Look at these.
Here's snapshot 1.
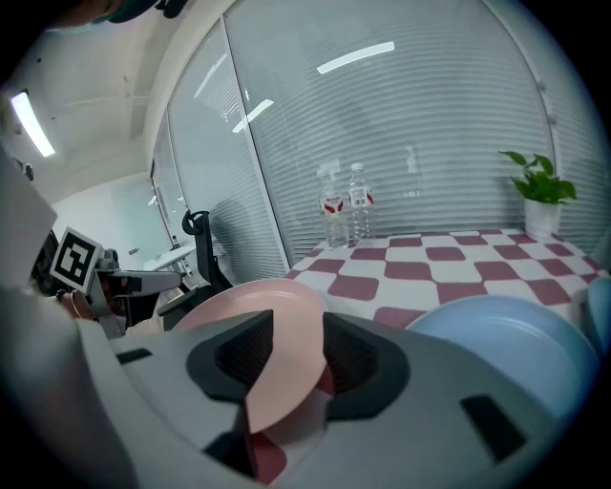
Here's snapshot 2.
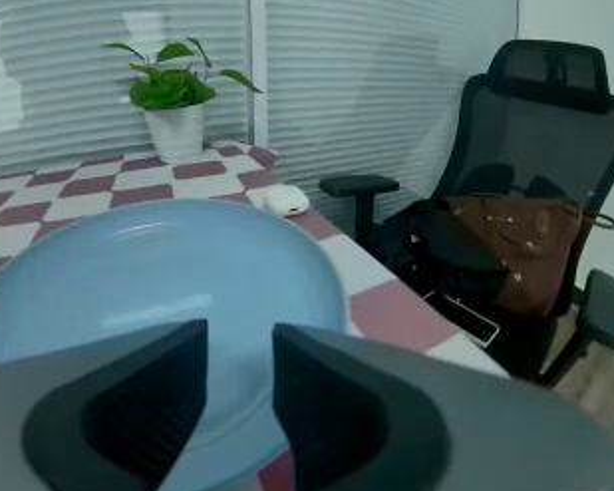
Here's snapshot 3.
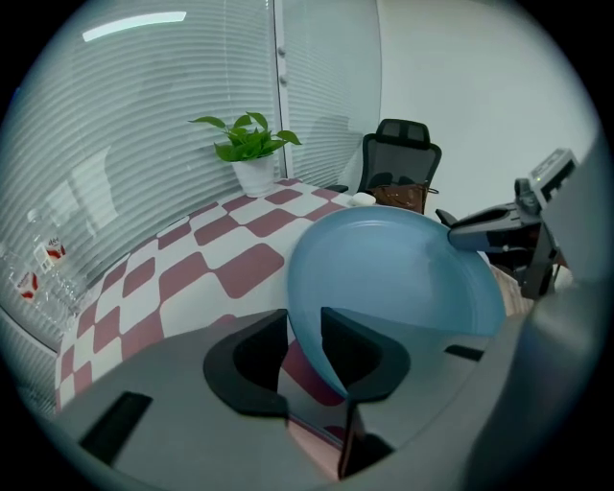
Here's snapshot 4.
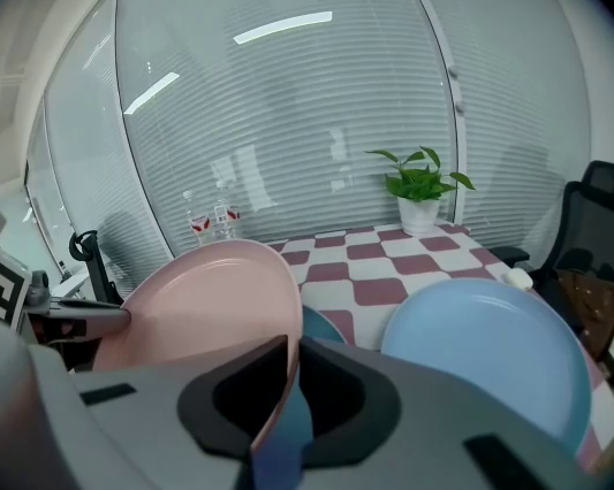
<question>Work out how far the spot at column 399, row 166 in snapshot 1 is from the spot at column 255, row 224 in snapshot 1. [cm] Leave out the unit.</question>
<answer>66.7</answer>
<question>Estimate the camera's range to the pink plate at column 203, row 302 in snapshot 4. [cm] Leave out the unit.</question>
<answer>17.0</answer>
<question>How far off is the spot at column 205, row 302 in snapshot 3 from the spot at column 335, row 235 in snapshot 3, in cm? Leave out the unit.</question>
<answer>18.4</answer>
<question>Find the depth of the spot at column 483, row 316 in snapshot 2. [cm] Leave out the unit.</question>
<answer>63.6</answer>
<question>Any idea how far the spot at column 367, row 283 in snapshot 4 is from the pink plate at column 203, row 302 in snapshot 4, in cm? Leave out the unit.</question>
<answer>25.1</answer>
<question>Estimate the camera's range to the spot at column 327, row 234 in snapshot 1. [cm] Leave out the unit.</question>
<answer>40.2</answer>
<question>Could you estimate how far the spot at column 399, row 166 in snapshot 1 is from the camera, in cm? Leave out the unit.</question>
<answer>33.2</answer>
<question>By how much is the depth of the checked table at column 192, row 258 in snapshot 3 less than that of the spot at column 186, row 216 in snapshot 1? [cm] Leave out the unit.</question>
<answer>59.7</answer>
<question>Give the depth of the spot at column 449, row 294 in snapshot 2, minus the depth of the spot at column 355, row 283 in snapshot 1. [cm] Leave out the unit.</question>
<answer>44.3</answer>
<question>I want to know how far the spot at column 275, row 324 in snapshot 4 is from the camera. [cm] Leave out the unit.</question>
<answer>13.7</answer>
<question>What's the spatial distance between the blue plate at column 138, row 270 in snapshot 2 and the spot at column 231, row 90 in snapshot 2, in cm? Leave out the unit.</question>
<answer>47.3</answer>
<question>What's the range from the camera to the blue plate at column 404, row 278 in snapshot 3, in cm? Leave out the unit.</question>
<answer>14.8</answer>
